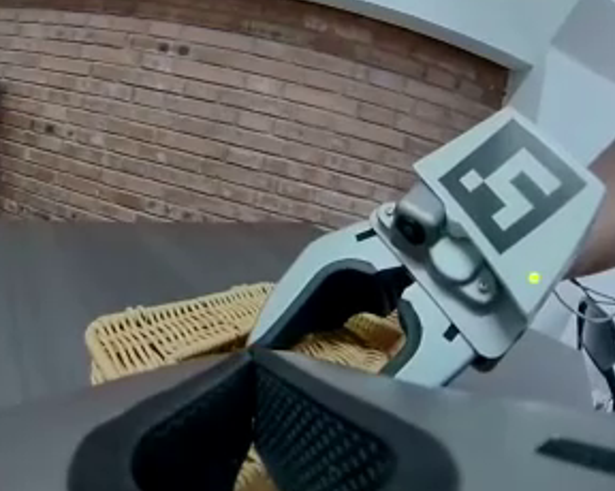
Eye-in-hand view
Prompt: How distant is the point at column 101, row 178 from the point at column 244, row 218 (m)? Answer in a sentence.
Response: It comes to 0.535 m.

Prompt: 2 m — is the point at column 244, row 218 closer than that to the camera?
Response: yes

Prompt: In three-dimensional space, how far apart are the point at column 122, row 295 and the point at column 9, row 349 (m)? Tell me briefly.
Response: Somewhere around 0.161 m.

